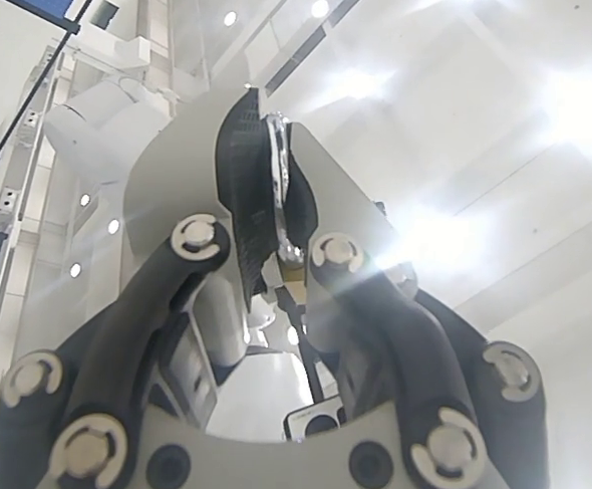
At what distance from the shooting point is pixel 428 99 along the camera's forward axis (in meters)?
5.742

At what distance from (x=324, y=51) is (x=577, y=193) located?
413.0 cm

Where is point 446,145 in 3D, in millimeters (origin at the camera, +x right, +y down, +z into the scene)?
(1759, -1144, 5524)

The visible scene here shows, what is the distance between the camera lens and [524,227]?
4869mm

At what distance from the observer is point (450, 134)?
5514mm

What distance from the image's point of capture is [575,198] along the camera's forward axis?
179.99 inches

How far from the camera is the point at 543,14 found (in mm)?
4966

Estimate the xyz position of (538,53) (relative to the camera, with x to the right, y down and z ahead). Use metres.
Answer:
(2.671, -2.046, 4.941)

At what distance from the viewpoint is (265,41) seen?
7767 millimetres

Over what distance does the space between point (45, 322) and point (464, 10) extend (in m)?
7.043

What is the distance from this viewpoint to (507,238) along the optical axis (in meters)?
4.975

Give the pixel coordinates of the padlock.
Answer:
[280,176]

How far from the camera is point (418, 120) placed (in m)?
5.791

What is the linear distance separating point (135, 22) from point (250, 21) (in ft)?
7.204
